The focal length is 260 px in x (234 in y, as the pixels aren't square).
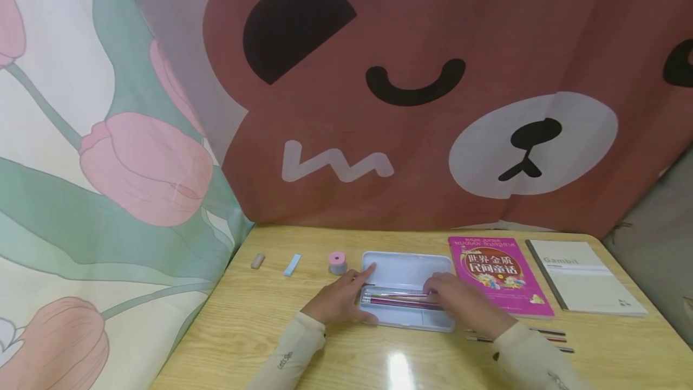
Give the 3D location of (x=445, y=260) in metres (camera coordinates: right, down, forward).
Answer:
(0.230, 0.164, 0.581)

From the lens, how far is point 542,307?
1.772ft

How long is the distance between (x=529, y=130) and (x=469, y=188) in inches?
7.24

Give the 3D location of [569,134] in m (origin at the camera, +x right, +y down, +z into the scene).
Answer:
(0.468, -0.141, 0.532)

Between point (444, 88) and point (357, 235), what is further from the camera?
point (357, 235)

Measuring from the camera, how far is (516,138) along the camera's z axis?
1.768ft

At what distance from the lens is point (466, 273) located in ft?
2.049

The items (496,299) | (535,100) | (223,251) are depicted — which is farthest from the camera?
(223,251)

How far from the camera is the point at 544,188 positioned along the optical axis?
0.618 m

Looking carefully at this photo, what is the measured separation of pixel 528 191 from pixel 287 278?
658 mm

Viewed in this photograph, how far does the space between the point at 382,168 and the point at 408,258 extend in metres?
0.246

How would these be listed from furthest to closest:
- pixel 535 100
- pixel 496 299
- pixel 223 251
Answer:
pixel 223 251
pixel 496 299
pixel 535 100

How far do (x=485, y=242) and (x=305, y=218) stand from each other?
51.5 cm

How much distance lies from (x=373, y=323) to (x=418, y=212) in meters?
0.342

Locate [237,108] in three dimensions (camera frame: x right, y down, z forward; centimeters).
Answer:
(-23.7, -21.3, 56.8)

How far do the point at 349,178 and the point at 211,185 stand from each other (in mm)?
360

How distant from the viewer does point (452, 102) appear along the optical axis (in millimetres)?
520

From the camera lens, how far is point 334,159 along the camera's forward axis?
632 millimetres

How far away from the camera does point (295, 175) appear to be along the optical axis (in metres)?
0.673

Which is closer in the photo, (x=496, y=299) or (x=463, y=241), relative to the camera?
(x=496, y=299)

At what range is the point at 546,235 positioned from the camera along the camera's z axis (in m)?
0.708

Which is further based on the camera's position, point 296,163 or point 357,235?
point 357,235

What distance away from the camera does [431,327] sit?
53.2cm
